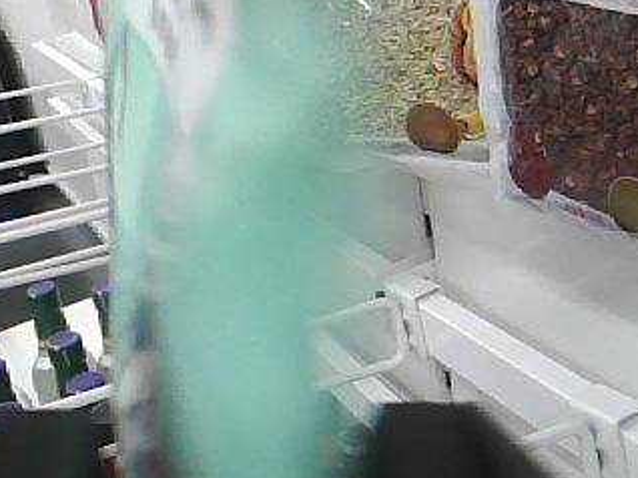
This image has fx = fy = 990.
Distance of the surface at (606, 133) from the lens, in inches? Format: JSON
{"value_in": 12.1}

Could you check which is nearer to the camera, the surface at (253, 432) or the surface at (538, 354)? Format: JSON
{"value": "surface at (253, 432)"}

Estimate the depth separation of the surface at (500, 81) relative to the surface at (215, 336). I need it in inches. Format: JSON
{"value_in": 9.8}

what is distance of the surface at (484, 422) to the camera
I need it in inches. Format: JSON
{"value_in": 4.3}

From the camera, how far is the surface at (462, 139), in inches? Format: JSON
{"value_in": 15.1}

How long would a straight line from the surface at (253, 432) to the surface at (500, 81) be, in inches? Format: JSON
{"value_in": 10.6}

